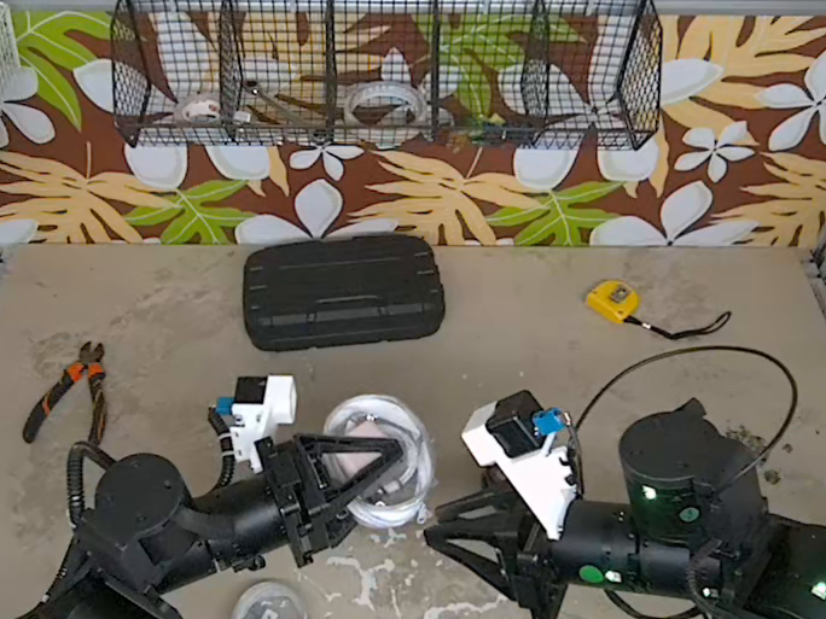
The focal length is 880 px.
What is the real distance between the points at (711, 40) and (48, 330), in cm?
88.6
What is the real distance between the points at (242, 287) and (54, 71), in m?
0.338
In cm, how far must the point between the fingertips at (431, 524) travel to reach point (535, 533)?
10.7
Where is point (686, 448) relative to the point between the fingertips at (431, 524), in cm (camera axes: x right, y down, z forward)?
13.4, -7.4, -14.8
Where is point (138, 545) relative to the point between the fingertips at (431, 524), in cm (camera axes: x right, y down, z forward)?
-19.2, -0.6, -9.7
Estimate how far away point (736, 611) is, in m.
0.504
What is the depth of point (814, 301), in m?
1.214
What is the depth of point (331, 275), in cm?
113.2
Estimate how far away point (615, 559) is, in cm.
55.9
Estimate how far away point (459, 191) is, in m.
1.195
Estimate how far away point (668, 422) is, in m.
0.526
